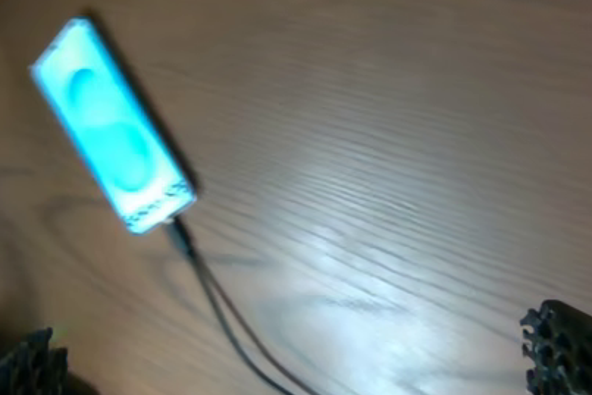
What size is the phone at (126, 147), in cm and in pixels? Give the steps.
Real size ≈ 14.7 cm
Edge pixels: (57, 35), (171, 218)
Apparent size = √((171 - 57)² + (218 - 35)²) = 216 px
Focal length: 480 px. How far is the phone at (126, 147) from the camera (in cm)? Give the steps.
Depth = focal length · real size / apparent size = 480 · 14.7 / 216 = 32.7 cm
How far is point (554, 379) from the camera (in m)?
0.085
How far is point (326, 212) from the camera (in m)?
0.283
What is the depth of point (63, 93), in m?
0.334
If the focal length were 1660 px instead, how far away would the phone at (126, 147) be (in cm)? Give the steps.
Depth = focal length · real size / apparent size = 1660 · 14.7 / 216 = 113.0 cm
